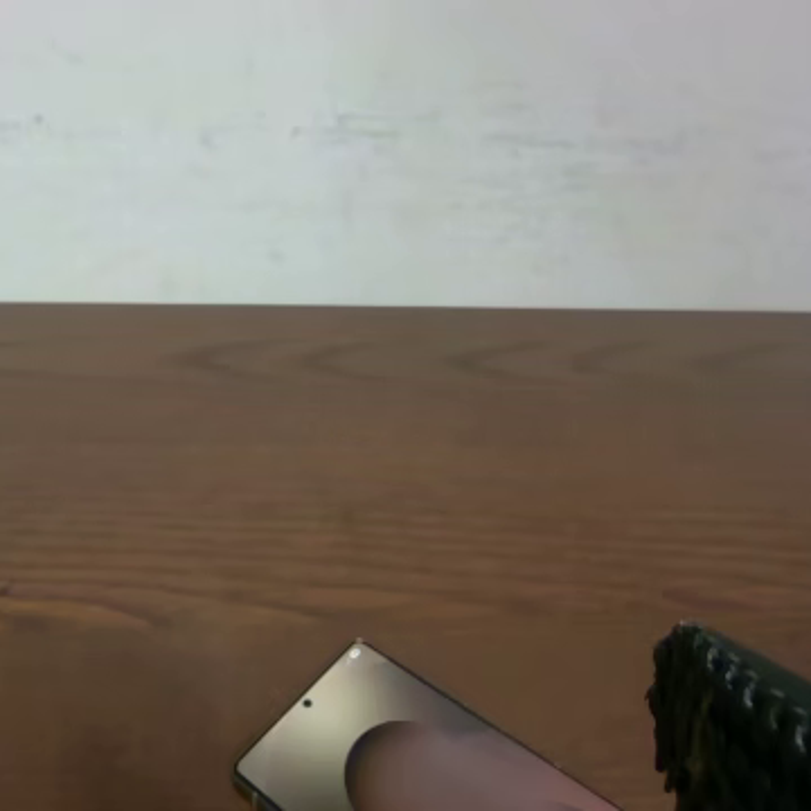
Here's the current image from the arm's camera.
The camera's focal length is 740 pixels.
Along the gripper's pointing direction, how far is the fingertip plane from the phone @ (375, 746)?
11.1 centimetres.
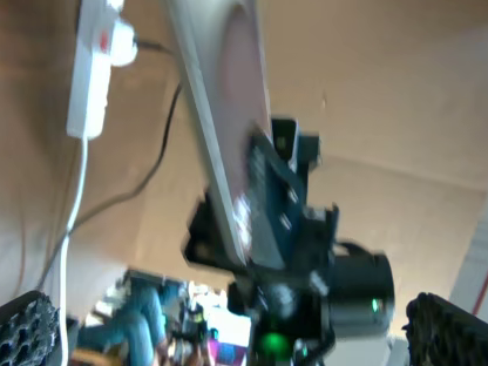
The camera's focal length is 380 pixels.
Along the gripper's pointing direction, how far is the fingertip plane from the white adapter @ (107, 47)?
40.0 centimetres.
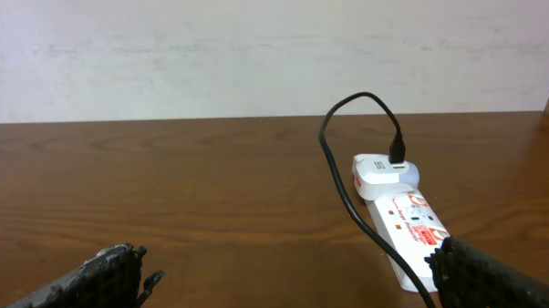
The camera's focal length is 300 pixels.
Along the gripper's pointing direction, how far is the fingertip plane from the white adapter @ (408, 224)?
17.7 centimetres.
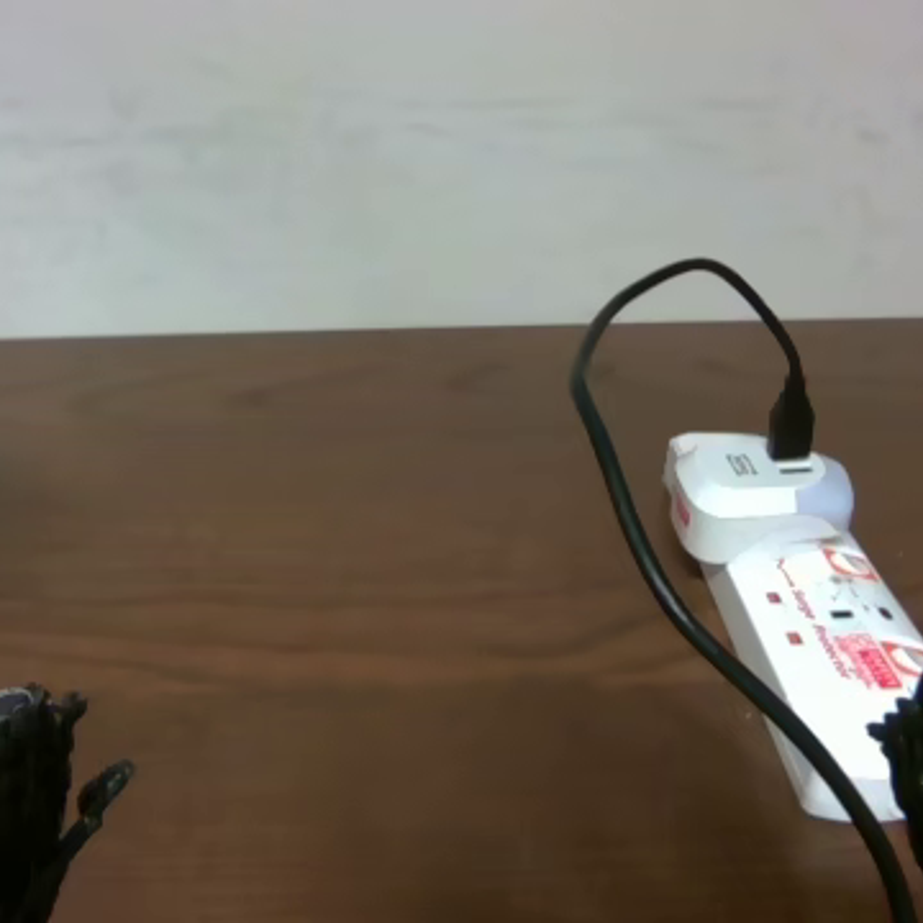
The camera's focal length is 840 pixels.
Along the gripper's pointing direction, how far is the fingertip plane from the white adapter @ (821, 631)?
17.7 centimetres.
